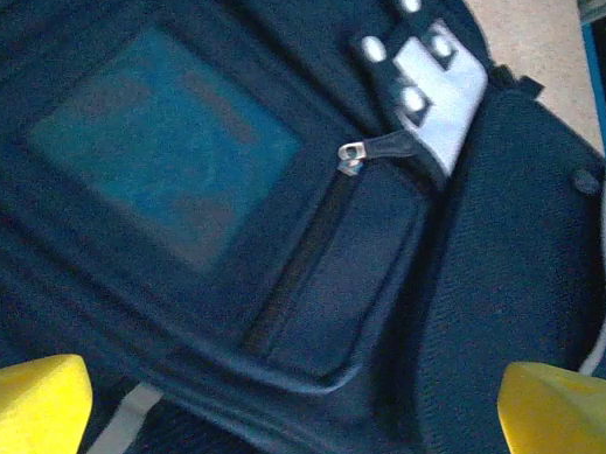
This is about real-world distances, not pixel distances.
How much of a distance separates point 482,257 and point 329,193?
3.53 inches

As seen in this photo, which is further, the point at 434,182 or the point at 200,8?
the point at 434,182

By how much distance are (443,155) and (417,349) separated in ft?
0.333

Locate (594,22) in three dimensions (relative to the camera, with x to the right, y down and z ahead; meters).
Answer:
(0.401, -0.281, 0.627)

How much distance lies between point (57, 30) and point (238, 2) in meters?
0.075

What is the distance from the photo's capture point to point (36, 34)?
14.7 centimetres

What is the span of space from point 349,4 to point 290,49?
0.054 m

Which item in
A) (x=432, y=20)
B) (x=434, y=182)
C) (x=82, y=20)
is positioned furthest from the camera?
(x=432, y=20)

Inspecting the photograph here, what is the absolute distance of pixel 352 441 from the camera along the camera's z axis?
6.96 inches

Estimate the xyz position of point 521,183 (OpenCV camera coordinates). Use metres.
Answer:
(0.126, -0.025, 0.265)

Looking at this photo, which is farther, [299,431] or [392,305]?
[392,305]

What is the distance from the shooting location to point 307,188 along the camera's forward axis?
0.191m

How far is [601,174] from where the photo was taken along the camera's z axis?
0.991 feet

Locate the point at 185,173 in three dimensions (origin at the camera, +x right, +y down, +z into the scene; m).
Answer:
(-0.044, -0.020, 0.167)

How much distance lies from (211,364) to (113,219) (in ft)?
0.196

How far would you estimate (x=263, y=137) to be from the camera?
7.31 inches

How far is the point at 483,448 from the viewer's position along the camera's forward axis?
0.647 feet

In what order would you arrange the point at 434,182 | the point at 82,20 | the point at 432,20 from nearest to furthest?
the point at 82,20 → the point at 434,182 → the point at 432,20

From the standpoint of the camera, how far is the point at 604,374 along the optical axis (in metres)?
0.255

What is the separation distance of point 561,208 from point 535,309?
0.072 metres

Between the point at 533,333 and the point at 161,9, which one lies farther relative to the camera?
the point at 533,333

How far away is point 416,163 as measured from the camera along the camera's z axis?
22.3cm

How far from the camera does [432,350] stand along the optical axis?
193 millimetres
